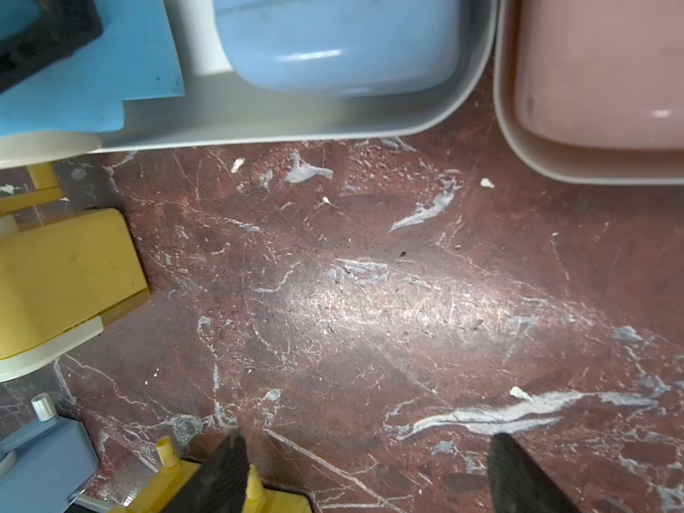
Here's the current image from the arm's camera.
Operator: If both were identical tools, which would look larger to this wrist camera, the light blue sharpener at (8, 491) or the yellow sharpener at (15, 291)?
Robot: The yellow sharpener
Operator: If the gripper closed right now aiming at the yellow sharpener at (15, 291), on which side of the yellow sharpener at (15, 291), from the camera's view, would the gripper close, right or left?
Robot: Right
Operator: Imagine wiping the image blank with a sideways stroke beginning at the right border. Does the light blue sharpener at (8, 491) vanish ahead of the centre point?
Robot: No
